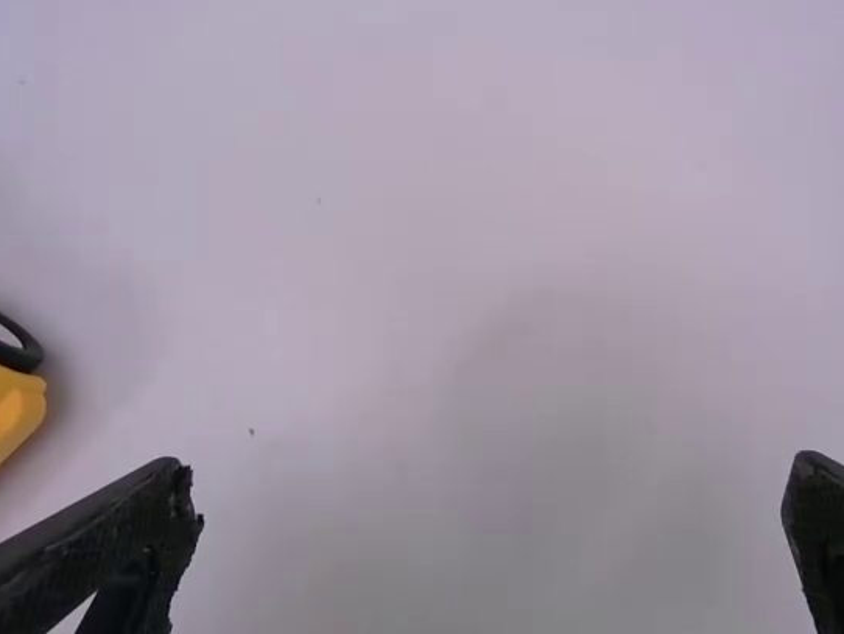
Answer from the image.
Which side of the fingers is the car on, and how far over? left 10.7 centimeters
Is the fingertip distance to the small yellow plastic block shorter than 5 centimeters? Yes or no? no
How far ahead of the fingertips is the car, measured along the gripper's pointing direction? 4.4 centimeters
